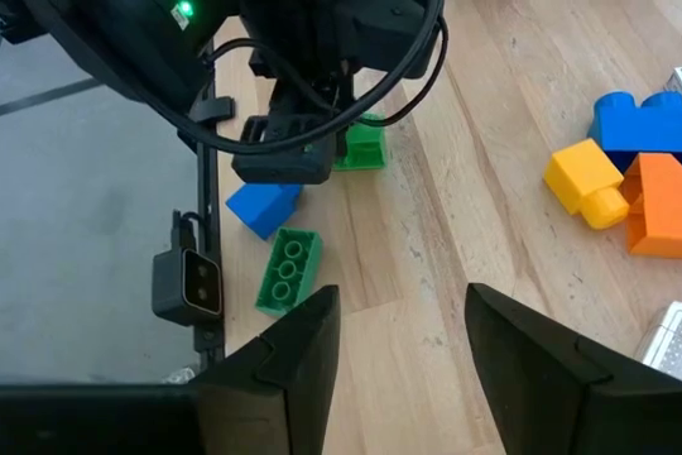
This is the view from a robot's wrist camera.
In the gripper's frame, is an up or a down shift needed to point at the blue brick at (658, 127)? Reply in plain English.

For pointing at the blue brick at (658, 127), the required vertical shift in the gripper's own frame is up.

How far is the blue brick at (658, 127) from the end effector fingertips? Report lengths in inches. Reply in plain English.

From the fingertips, the distance to the blue brick at (658, 127) comes to 10.6 inches.

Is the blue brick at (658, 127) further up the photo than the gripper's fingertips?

Yes.

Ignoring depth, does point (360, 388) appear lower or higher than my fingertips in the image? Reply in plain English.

In the image, point (360, 388) appears lower than the fingertips.

